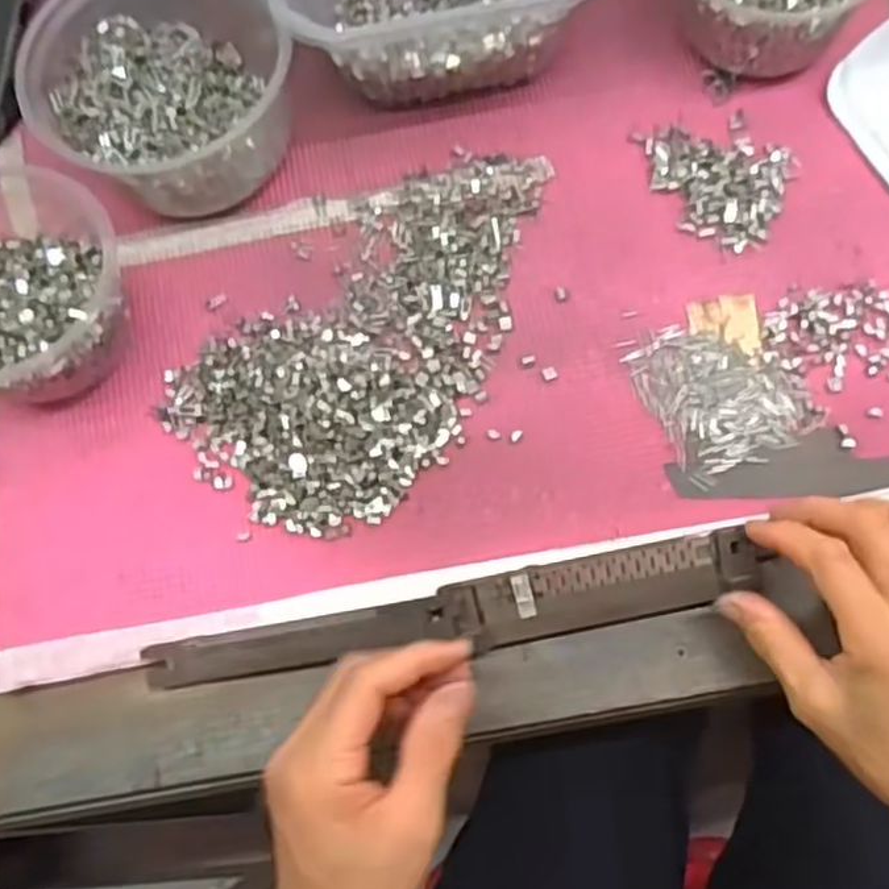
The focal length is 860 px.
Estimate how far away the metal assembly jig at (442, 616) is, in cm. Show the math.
Edges: (148, 683), (760, 556)
Actual size ≈ 29.2 cm
Size in pixels = √((760 − 148)² + (683 − 556)²) = 625 px
Distance = focal length × actual size ÷ size in pixels = 860 × 29.2 ÷ 625 = 40.2 cm
